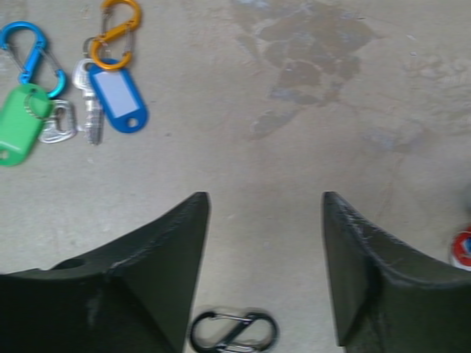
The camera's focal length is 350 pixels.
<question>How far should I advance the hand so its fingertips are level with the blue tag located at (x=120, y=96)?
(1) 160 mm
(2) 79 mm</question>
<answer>2</answer>
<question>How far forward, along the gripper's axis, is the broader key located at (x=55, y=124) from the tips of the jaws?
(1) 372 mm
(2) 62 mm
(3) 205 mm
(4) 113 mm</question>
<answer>2</answer>
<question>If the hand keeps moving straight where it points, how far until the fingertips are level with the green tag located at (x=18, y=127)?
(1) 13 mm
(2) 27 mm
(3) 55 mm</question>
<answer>3</answer>
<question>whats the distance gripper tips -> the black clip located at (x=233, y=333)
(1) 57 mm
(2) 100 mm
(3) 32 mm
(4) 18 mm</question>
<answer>2</answer>
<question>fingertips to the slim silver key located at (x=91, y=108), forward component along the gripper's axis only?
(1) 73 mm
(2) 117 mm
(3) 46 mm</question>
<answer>1</answer>
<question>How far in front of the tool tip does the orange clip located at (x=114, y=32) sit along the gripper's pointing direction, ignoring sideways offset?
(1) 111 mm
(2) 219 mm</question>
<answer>1</answer>
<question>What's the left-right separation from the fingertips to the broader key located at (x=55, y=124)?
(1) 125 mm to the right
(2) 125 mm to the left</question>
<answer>2</answer>
